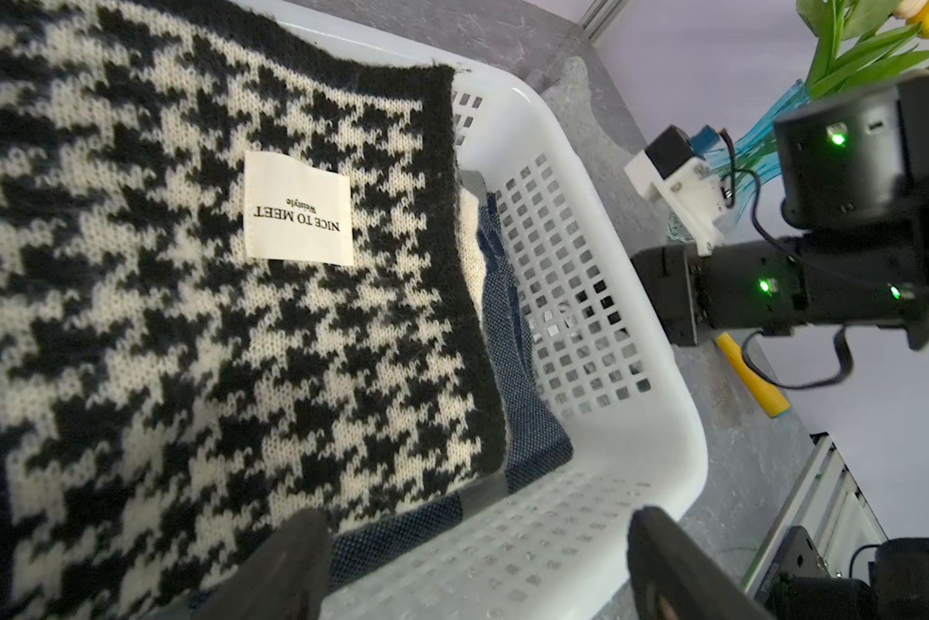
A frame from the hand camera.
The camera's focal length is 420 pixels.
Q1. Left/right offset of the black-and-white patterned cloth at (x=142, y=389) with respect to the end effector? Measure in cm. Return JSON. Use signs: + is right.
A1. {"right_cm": -11.3}

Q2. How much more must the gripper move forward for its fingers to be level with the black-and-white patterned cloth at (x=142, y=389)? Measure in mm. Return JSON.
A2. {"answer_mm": 52}

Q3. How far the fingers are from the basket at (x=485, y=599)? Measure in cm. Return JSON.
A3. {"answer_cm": 9.6}

